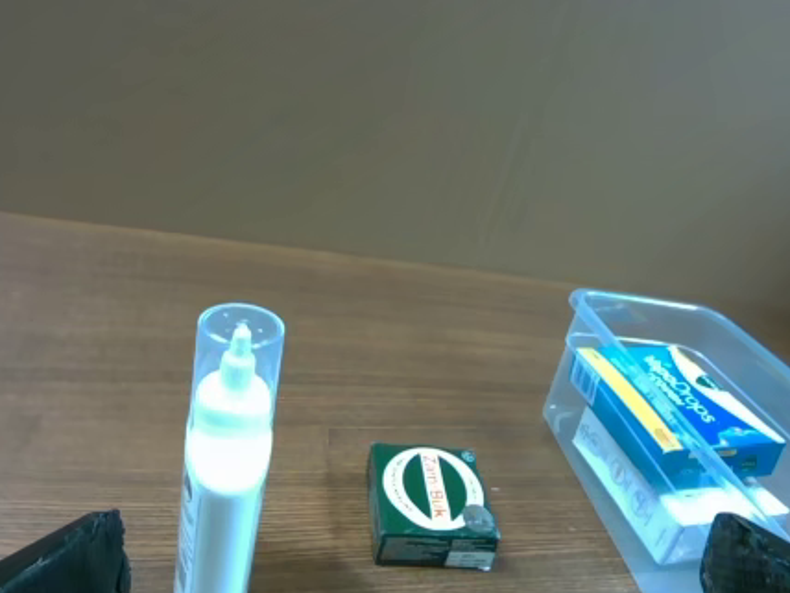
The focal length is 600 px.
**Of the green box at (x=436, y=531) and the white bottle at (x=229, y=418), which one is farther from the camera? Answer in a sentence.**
My answer is the green box.

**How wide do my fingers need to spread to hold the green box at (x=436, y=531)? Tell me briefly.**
Around 6.2 cm, I'd say.

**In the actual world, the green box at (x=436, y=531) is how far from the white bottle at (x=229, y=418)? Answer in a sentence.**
I get 14.0 cm.

